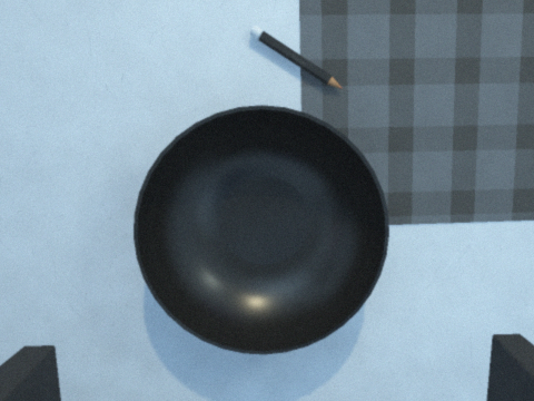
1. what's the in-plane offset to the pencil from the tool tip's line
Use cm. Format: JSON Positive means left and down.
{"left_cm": -1.4, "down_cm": -11.0}
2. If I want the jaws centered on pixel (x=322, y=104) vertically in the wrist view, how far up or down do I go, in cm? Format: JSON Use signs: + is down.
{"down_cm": -7.1}
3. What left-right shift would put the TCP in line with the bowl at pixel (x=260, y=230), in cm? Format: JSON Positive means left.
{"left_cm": 1.5}
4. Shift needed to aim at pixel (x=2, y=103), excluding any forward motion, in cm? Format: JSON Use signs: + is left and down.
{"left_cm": 22.5, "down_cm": -7.2}
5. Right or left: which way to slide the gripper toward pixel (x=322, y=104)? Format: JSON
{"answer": "right"}
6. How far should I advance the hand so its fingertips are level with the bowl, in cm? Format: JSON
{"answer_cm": 28.5}
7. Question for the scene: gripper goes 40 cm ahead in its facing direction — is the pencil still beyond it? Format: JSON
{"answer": false}
